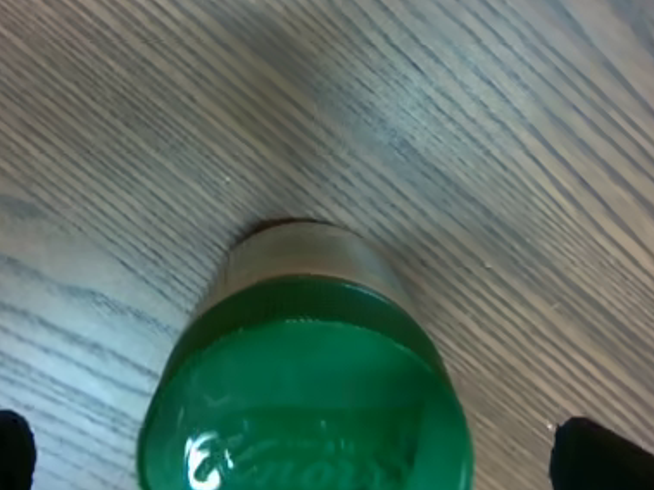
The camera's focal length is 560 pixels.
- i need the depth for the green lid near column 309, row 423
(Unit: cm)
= 10.6
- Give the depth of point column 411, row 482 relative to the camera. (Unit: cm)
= 11.1
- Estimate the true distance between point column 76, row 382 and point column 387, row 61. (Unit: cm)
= 15.1
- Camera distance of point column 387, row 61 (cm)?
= 17.2
